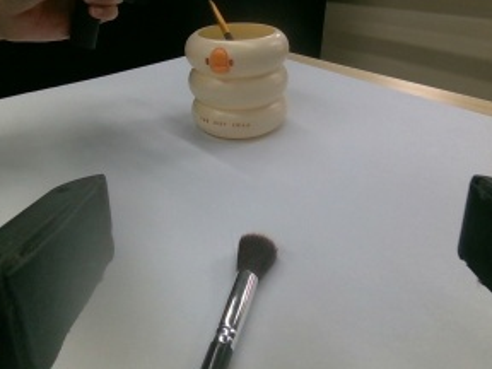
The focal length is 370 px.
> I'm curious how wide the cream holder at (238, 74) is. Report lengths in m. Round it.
The cream holder at (238, 74): about 0.10 m.
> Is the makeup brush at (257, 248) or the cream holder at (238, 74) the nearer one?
The makeup brush, by the look of it.
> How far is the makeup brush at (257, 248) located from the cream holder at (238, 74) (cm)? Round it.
I'd say 17 cm.
